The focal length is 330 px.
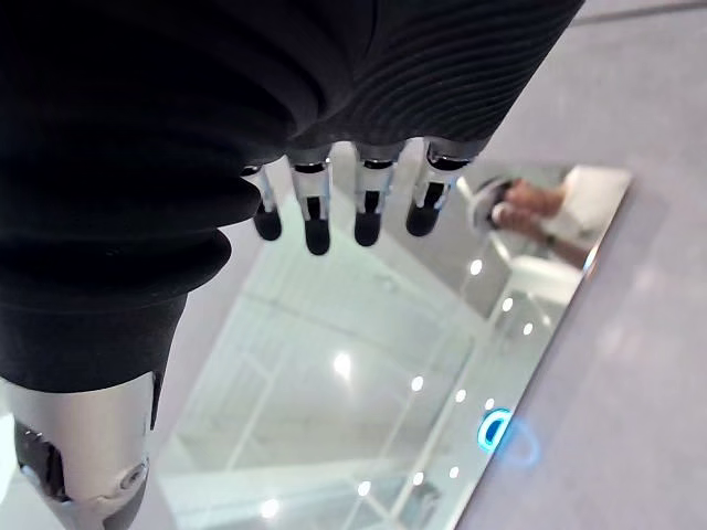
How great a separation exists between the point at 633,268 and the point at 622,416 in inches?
5.91

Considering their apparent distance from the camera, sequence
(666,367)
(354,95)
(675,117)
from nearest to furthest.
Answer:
(354,95) < (666,367) < (675,117)

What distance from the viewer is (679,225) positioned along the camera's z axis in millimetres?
335

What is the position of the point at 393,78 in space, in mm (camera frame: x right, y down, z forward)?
(9, -37, 62)

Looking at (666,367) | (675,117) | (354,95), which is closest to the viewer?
(354,95)

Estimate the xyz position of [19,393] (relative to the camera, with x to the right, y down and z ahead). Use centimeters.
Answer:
(-11.1, 3.9, 11.2)

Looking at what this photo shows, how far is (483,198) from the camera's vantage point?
1.600 feet

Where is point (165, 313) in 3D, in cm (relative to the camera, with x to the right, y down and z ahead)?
(-4.5, 0.8, 8.4)

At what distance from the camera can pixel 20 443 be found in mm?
127

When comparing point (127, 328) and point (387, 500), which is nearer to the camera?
point (127, 328)

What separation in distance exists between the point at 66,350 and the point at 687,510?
44.4cm

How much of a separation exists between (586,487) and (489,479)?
9.2 centimetres

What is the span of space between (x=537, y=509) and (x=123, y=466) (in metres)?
0.383

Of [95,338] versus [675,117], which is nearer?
[95,338]

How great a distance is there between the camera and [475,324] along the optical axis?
1.427ft

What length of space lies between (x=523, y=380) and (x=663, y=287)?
6.45 inches

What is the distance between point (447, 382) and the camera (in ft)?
1.435

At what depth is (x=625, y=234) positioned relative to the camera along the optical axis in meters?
0.364

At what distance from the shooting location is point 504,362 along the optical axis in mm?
400

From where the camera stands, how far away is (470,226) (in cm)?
48.9

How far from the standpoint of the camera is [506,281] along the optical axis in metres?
0.424
